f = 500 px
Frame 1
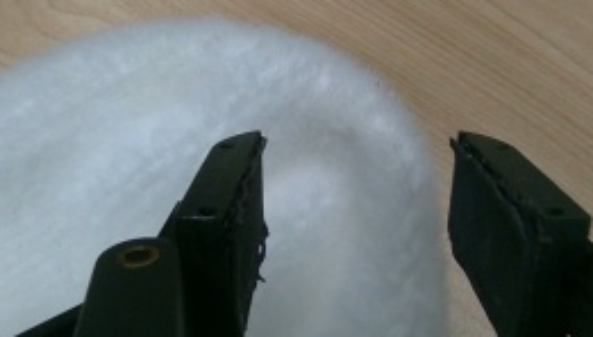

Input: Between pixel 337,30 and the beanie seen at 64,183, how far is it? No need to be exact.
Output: 11 cm
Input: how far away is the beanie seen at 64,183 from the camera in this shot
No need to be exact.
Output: 15 cm
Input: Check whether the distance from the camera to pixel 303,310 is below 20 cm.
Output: yes
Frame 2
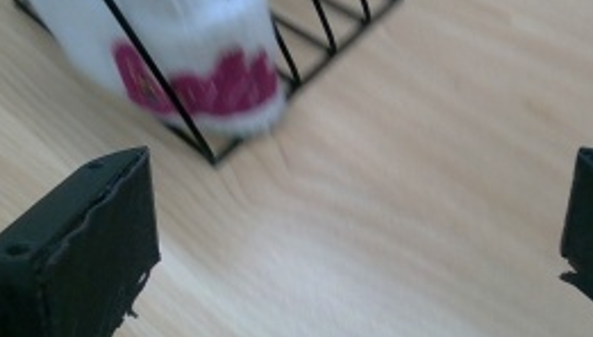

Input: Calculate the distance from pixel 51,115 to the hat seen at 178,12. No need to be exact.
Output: 12 cm
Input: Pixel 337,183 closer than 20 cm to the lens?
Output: no
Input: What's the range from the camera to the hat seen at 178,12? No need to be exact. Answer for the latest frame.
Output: 20 cm
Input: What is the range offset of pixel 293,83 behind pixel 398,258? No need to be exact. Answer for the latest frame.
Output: 6 cm
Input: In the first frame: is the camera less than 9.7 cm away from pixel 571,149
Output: no
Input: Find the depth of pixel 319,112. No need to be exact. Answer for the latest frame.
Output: 26 cm
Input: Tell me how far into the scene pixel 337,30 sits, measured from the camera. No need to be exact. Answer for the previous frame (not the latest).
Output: 18 cm
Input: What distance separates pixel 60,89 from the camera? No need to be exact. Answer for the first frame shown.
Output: 15 cm
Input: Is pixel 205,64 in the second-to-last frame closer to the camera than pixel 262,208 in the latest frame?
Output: yes
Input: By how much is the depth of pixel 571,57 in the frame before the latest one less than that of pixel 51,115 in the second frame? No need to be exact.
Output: 9 cm
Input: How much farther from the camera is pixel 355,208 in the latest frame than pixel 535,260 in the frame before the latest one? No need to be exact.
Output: 16 cm
